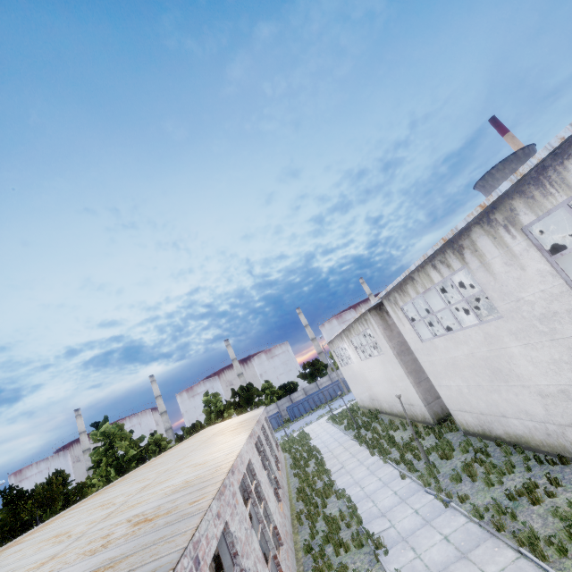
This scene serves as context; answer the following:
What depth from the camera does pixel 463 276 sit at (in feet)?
56.6

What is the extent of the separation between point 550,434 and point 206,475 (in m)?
11.1

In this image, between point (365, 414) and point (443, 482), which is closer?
point (443, 482)

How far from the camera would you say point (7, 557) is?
635cm

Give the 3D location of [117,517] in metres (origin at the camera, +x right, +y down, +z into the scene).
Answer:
(-3.70, 5.09, 6.27)

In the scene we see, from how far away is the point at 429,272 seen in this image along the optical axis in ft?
38.8

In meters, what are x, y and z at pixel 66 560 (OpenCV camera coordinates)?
(-3.61, 4.52, 4.71)

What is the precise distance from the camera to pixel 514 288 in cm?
858

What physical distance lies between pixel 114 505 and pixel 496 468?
12.5 metres

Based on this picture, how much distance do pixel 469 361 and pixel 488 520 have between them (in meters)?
5.30

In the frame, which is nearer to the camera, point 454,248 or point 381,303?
point 454,248

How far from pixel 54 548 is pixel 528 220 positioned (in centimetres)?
1304

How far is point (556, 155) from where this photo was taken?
6305mm

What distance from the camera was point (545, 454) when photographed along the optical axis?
10.1 meters

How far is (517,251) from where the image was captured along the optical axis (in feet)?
26.3

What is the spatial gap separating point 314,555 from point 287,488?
9.36 m

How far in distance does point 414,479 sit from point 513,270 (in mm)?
9966

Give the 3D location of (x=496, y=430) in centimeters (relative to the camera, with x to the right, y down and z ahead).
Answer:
(888, 609, 1207)

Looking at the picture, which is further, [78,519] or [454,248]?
[454,248]

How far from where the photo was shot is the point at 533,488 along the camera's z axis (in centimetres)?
889

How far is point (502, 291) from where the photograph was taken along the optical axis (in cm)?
900

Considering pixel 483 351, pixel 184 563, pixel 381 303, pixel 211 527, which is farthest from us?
pixel 381 303

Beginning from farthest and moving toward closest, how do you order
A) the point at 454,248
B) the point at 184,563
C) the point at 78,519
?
the point at 454,248 > the point at 78,519 > the point at 184,563
